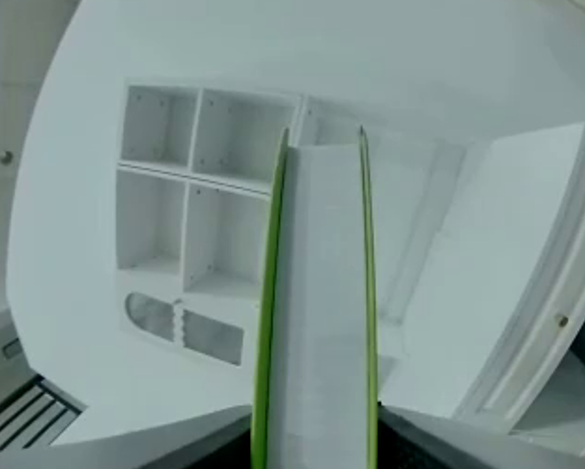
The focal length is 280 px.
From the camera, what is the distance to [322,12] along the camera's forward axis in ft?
2.74

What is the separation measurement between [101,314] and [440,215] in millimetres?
1799

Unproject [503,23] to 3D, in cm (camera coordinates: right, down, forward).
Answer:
(67.6, -73.0, 68.2)

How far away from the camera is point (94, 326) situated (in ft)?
5.02

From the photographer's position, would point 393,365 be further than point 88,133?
No

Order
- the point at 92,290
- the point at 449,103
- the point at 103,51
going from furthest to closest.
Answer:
the point at 92,290 → the point at 103,51 → the point at 449,103

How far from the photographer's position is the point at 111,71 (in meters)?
1.10

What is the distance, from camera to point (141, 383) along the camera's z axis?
1.55 m

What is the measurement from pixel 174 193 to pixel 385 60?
930mm

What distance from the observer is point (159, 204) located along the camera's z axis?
3.848ft

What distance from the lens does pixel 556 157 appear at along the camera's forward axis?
347mm

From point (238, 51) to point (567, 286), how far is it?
114.9 cm

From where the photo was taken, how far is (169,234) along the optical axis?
3.927 ft

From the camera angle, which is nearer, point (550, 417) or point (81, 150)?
point (550, 417)

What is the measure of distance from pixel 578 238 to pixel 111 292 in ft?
5.94

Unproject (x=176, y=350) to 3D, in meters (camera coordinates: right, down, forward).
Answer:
(-0.462, 0.445, 1.030)

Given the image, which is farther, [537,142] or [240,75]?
[240,75]

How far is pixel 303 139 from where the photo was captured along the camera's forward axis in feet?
2.62

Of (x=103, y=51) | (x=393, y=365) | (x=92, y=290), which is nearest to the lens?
(x=393, y=365)

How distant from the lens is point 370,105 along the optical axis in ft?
2.76

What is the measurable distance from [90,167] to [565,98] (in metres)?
1.99

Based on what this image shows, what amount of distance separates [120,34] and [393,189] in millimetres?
1344

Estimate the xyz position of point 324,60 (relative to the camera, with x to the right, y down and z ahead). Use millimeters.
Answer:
(94, -581, 870)
